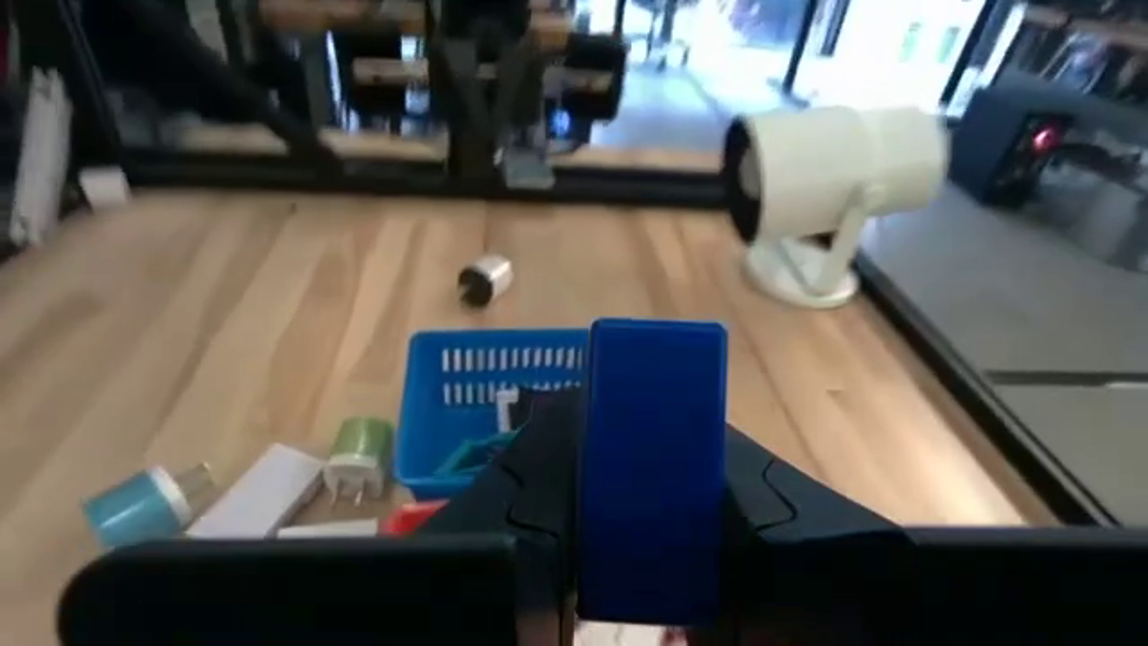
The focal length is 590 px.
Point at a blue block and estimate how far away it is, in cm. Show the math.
Pixel: (652, 467)
Edges: (580, 469), (724, 474)
Size in the image = sqrt((724 - 580)**2 + (474 - 469)**2) = 144 px
True size ~ 1.7 cm
Depth = focal length * true size / size in the image = 590 * 1.7 / 144 = 7.0 cm
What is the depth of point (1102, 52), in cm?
279.9
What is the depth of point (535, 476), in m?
0.07
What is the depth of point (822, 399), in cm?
42.0
